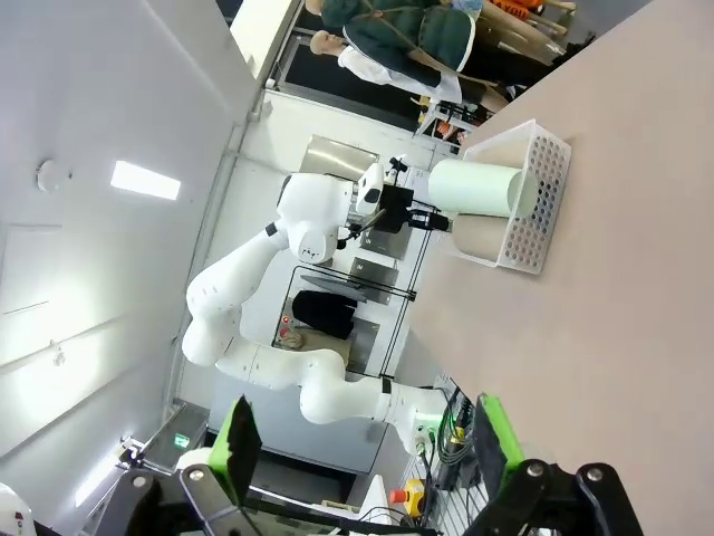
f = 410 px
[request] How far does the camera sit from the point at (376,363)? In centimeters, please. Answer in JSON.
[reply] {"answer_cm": 434.5}
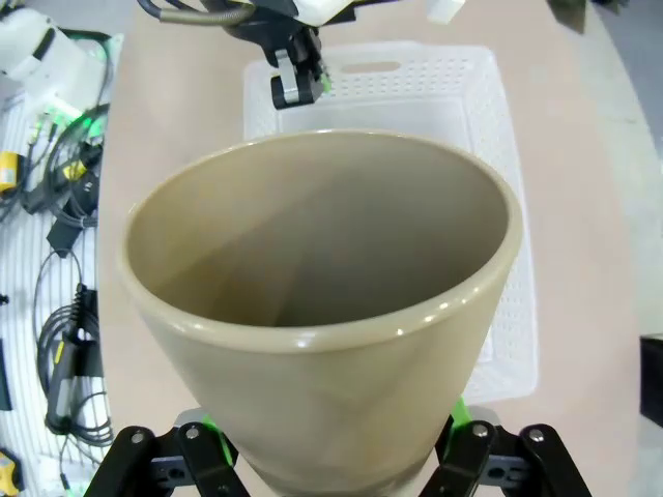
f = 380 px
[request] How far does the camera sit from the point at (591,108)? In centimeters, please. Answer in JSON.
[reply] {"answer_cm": 33.9}
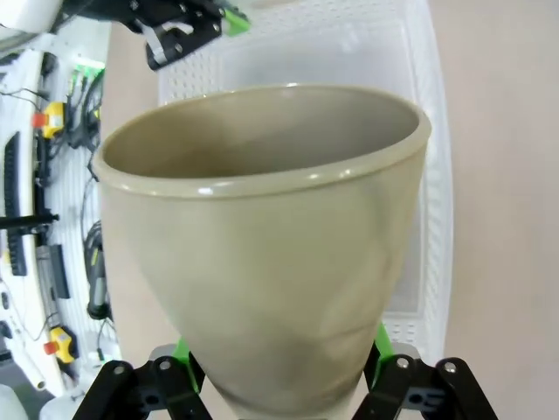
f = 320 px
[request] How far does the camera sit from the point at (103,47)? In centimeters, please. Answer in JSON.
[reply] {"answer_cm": 53.4}
